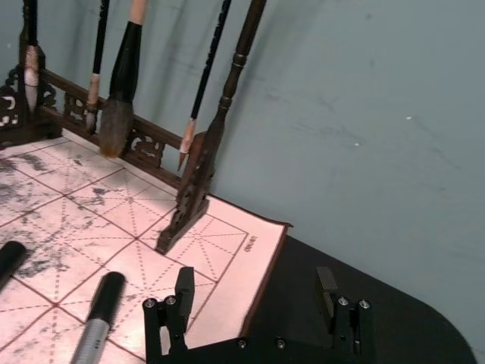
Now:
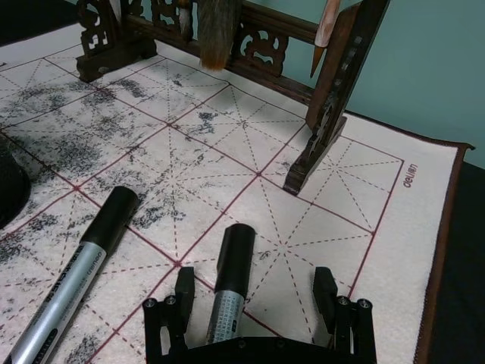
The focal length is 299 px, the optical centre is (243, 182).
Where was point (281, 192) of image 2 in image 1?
[153, 252]
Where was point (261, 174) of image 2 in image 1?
[138, 238]
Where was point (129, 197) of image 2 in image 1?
[18, 251]
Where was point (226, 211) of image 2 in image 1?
[105, 265]
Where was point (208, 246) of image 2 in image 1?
[85, 291]
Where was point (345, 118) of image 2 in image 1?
[207, 200]
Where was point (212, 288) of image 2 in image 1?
[83, 322]
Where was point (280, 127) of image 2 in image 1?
[159, 204]
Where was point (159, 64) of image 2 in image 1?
[63, 145]
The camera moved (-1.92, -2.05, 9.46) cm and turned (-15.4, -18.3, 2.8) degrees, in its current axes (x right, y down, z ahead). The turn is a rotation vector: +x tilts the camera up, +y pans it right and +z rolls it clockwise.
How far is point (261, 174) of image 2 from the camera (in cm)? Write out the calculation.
Match in image 1: (138, 238)
Lens distortion: small
Without the rotation = (138, 238) rotated by (15.4, 18.3, -2.8) degrees = (239, 158)
Disparity in x = 239 - 261 = -22 px
Pixels from centre = 239 - 243 = -4 px
Depth = (focal length * move right - pixels from centre * move ahead) / disparity = (299 * (-1.92) - (-4) * 9.46) / (-22) = (-574.08 - (-37.84)) / (-22) = -536.24 / (-22) = 24.4 cm
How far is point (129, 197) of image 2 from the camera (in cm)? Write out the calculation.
Match in image 1: (18, 251)
Lens distortion: small
Without the rotation = (18, 251) rotated by (15.4, 18.3, -2.8) degrees = (147, 172)
Disparity in y = 172 - 197 = -25 px
Pixels from centre = 172 - 182 = -10 px
Depth = (focal length * move down - pixels from centre * move ahead) / disparity = (299 * (-2.05) - (-10) * 9.46) / (-25) = (-612.95 - (-94.6)) / (-25) = -518.35 / (-25) = 20.7 cm
